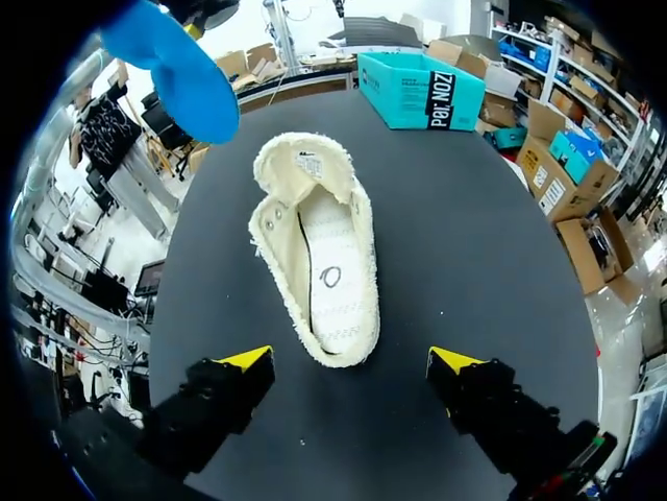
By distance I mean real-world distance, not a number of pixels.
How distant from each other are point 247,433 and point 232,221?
0.297 meters

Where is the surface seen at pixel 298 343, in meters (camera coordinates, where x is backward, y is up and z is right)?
(-0.217, -0.082, -0.052)

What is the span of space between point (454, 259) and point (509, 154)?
1.647 metres

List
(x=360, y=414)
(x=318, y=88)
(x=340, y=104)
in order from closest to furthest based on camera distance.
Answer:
(x=360, y=414), (x=340, y=104), (x=318, y=88)

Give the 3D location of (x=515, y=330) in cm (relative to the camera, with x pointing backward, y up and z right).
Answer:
(-19.8, -7.7, 20.1)

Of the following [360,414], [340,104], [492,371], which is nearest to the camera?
[492,371]

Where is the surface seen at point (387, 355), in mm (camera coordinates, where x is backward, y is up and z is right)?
(-205, -89, 40)

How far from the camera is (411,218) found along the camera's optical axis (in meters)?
0.281

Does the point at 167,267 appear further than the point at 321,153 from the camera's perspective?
Yes

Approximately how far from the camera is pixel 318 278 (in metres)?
0.226

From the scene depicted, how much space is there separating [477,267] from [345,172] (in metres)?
0.197

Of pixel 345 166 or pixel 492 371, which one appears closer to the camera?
pixel 492 371

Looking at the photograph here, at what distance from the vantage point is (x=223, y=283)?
0.846ft

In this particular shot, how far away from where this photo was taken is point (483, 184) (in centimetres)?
31.1

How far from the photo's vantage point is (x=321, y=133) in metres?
0.411

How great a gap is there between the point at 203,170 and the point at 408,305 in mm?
523

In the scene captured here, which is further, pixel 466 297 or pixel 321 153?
pixel 466 297

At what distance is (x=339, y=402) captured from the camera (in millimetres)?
186

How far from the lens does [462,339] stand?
0.203 m

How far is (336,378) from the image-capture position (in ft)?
0.649

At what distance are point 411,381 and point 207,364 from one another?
18.6cm

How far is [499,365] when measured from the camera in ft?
0.209

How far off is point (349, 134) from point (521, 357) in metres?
0.485
